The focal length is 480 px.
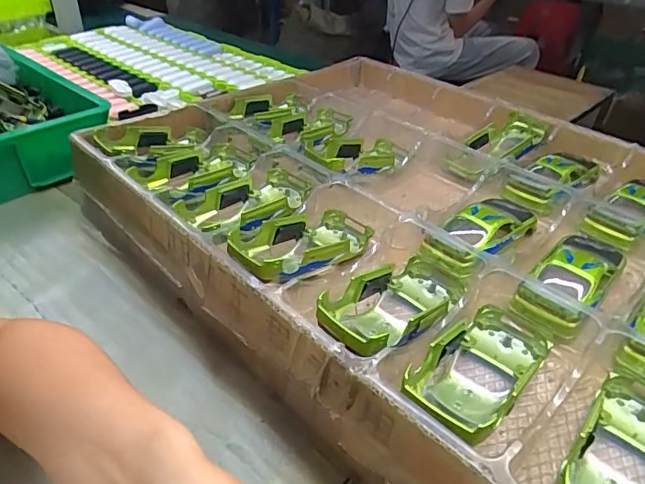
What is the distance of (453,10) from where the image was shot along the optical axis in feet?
6.003

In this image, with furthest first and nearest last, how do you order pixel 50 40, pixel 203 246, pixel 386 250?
pixel 50 40 → pixel 386 250 → pixel 203 246

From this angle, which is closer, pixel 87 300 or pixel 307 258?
pixel 307 258

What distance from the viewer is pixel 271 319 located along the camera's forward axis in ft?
1.023

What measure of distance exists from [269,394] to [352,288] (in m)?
0.104

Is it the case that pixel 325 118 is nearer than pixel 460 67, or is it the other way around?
pixel 325 118

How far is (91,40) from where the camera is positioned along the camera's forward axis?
100.7 centimetres

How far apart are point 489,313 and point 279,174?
23.7cm

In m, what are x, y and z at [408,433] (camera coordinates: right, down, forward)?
(0.044, 0.099, 0.251)

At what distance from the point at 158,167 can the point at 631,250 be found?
0.458m

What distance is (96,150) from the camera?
1.501 feet

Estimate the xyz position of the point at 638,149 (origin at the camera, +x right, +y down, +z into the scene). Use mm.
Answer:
(337, -99, 528)

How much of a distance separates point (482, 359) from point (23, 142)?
0.511m

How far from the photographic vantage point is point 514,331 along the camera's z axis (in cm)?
35.0

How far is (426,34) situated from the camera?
6.282 feet

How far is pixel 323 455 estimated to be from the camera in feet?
1.072

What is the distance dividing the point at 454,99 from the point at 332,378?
1.593 ft

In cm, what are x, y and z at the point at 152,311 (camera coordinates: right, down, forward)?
(-15.3, 6.2, 42.6)

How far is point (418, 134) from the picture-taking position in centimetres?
54.6

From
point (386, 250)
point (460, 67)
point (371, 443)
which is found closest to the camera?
point (371, 443)

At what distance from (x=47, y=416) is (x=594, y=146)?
585 mm

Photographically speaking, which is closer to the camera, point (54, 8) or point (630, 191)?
point (630, 191)

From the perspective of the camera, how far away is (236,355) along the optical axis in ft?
1.262
